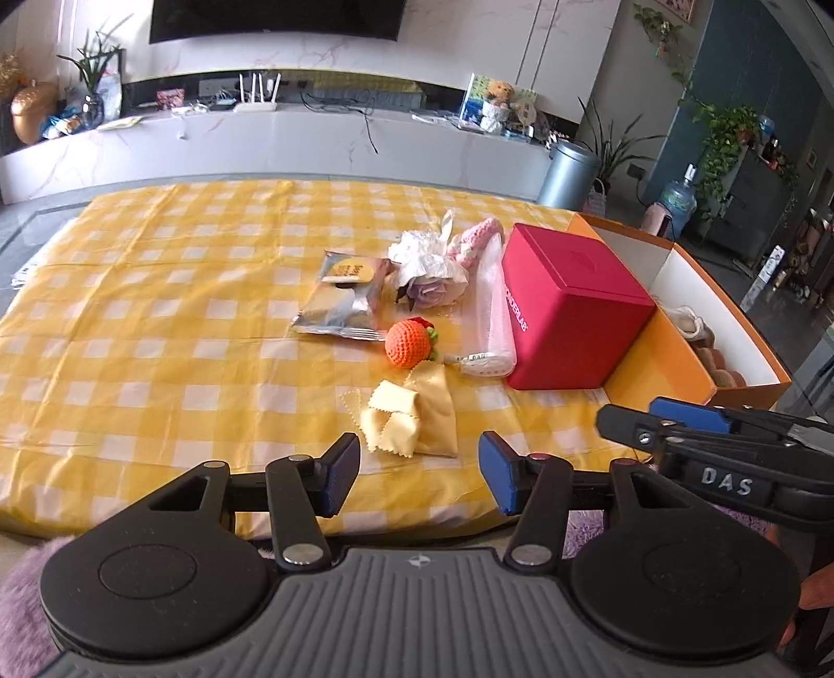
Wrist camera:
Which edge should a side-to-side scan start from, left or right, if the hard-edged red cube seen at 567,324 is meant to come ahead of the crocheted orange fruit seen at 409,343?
right
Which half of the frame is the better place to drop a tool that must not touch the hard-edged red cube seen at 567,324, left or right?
left
